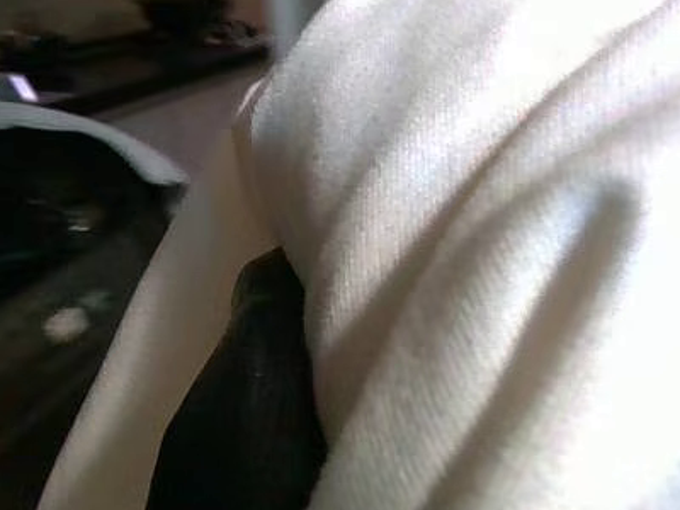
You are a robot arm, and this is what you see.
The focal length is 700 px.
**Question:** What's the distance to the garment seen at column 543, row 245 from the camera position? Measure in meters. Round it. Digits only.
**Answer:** 0.06

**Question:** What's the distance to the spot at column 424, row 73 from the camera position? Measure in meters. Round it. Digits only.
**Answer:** 0.07

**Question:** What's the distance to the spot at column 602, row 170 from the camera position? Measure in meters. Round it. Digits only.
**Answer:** 0.06

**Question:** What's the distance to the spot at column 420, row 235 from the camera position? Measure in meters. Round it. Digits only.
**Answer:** 0.06

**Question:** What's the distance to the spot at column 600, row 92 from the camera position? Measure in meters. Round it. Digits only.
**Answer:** 0.06

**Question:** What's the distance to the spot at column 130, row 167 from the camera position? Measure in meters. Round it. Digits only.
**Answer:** 0.41

